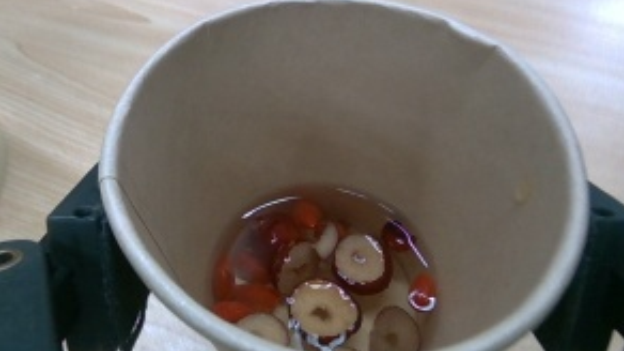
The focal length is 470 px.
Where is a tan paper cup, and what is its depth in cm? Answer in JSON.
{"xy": [347, 93], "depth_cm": 12.2}
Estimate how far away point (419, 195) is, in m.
0.127
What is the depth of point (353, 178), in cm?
14.5
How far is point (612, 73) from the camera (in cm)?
24.7
